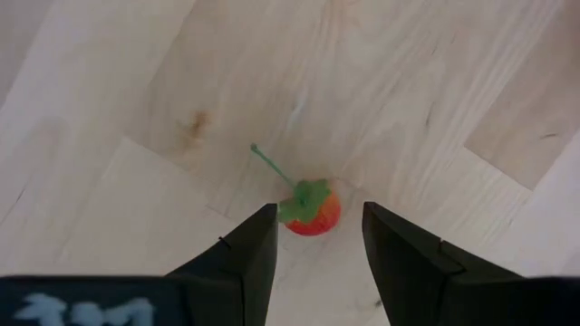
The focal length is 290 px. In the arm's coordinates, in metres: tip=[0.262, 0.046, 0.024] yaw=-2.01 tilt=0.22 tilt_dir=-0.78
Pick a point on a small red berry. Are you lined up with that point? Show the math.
Small red berry: pixel (310, 210)
Spot straight below the gripper: (307, 192)
Error right in the picture ≈ 0.002 m
Error up in the picture ≈ -0.008 m
Picture right, in the arm's axes = (cos(yaw), sin(yaw)) = (cos(-2.01), sin(-2.01)) = (-0.425, -0.905)
Picture up, in the arm's axes = (-sin(yaw), cos(yaw)) = (0.905, -0.425)
Move = error right * picture right + error up * picture up = 0.002 * (-0.425, -0.905) + (-0.008) * (0.905, -0.425) = (-0.008, 0.002) m
New position = tip + move = (0.262, 0.046) + (-0.008, 0.002) = (0.254, 0.048) m
Length of the move = sqrt((-0.008)^2 + 0.002^2) = 0.008 m
Lined up (within 0.02 m)? 0.008 < 0.02, so yes
